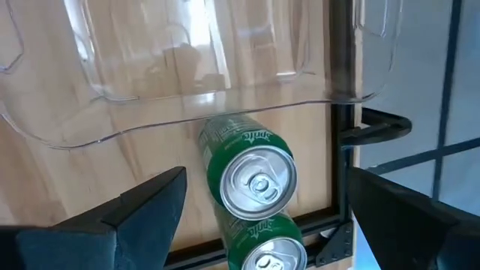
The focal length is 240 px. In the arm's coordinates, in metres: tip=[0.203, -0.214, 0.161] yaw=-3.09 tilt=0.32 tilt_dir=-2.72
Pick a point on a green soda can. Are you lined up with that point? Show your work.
Green soda can: pixel (250, 167)
Spot straight below the gripper: (240, 150)
Gap right in the image: about 0.005 m
Gap up in the image: about -0.011 m
Image right, in the arm's axes = (cos(yaw), sin(yaw)) = (cos(-3.09), sin(-3.09)) = (-0.999, -0.052)
Image up, in the arm's axes = (-sin(yaw), cos(yaw)) = (0.052, -0.999)
Move = gap right * image right + gap up * image up = 0.005 * (-0.999, -0.052) + (-0.011) * (0.052, -0.999) = (-0.006, 0.011) m
Goal = tip + move = (0.203, -0.214) + (-0.006, 0.011) = (0.197, -0.203) m
Length of the move = sqrt((-0.006)^2 + 0.011^2) = 0.013 m
Lined up (within 0.02 m)? 0.013 < 0.02, so yes
